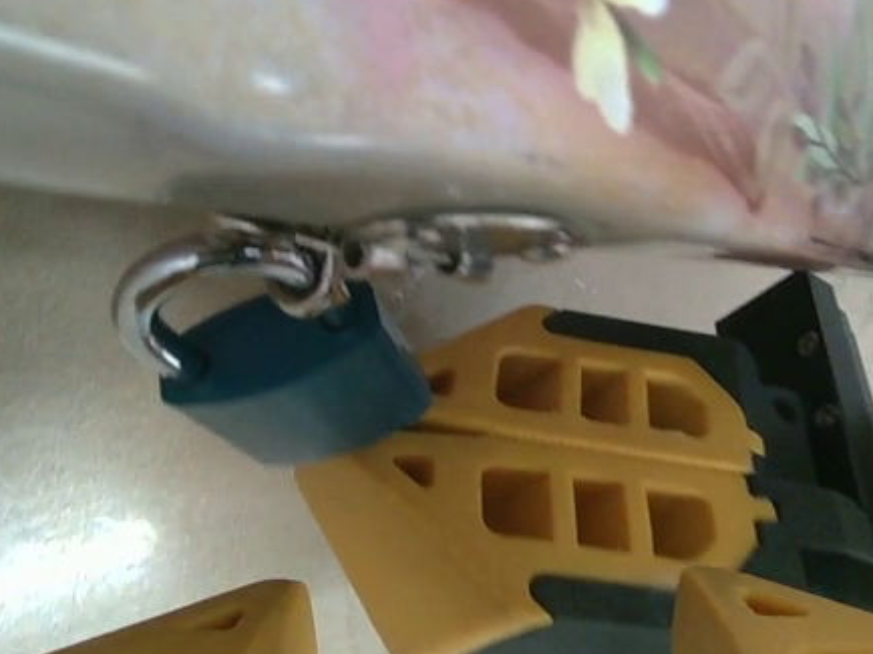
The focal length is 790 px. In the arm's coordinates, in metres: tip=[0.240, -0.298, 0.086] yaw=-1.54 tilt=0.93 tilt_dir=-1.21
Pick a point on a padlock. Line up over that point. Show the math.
Padlock: pixel (290, 387)
Going straight down, the gripper lands at: (418, 577)
Offset right in the picture ≈ -0.018 m
Offset up in the picture ≈ 0.030 m
Picture right, in the arm's axes = (cos(yaw), sin(yaw)) = (cos(-1.54), sin(-1.54)) = (0.031, -1.000)
Picture up, in the arm's axes = (-sin(yaw), cos(yaw)) = (1.000, 0.031)
Move = offset right × picture right + offset up × picture up = -0.018 × (0.031, -1.000) + 0.030 × (1.000, 0.031) = (0.029, 0.019) m
Target = tip + move = (0.240, -0.298) + (0.029, 0.019) = (0.269, -0.279) m
Length of the move = √(0.029² + 0.019²) = 0.035 m
Lined up already (within 0.02 m)? 0.035 ≥ 0.02, so no
